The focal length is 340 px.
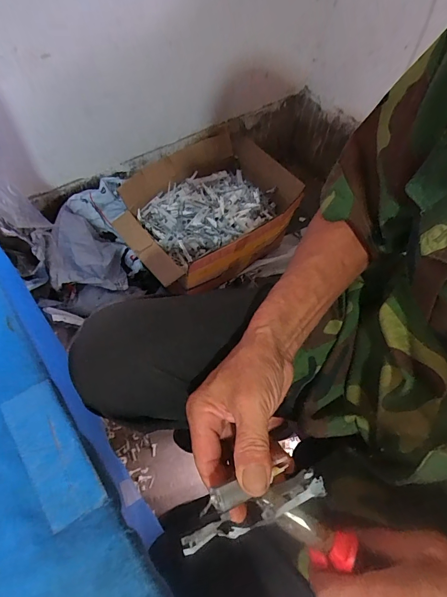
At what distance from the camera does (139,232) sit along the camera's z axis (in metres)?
0.929

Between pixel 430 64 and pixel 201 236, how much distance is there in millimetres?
716

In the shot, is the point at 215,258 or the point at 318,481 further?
the point at 215,258

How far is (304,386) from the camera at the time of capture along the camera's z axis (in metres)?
0.371

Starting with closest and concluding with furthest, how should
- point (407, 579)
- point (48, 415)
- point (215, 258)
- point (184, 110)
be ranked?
point (407, 579) < point (48, 415) < point (215, 258) < point (184, 110)

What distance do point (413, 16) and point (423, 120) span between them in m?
0.920

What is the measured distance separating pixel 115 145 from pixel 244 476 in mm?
1082

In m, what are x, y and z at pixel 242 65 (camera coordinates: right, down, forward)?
(0.053, -0.647, 0.947)

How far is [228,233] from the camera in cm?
95.2

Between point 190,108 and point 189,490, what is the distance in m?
1.094

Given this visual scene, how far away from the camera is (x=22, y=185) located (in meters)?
0.851

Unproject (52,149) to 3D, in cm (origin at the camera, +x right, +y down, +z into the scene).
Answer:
(-44.5, -38.7, 88.6)

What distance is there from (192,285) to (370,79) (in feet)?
2.682

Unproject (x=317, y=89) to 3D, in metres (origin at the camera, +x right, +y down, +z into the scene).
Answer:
(0.335, -0.747, 1.219)

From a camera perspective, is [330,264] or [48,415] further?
[330,264]

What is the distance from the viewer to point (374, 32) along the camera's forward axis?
0.946 metres

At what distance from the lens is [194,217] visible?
0.960m

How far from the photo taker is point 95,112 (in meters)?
0.922

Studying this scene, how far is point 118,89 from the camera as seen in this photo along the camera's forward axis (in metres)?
0.872

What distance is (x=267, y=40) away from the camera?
96.7 cm

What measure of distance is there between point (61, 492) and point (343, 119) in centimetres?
128.0

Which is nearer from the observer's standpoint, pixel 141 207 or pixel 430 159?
pixel 430 159

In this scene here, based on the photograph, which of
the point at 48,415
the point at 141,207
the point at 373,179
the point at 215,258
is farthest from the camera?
the point at 141,207
